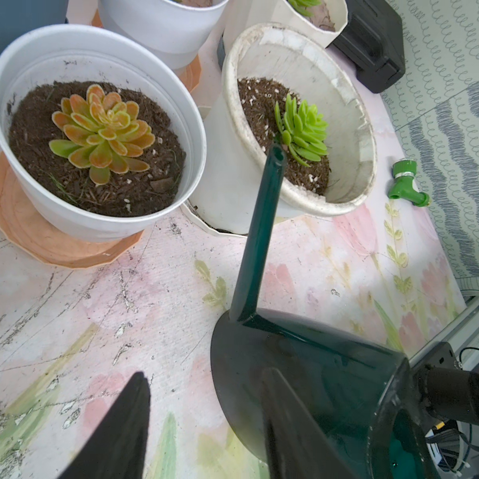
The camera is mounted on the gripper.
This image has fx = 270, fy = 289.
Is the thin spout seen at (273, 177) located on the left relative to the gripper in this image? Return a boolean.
false
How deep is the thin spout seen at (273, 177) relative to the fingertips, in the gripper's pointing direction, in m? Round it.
0.11 m in the pointing direction.
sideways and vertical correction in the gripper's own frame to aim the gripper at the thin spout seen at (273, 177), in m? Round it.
You'd move 0.04 m right and 0.04 m up.
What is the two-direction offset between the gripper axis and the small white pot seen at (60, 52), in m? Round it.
Shift 0.10 m left and 0.11 m up.
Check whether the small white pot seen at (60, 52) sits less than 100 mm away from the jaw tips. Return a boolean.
false
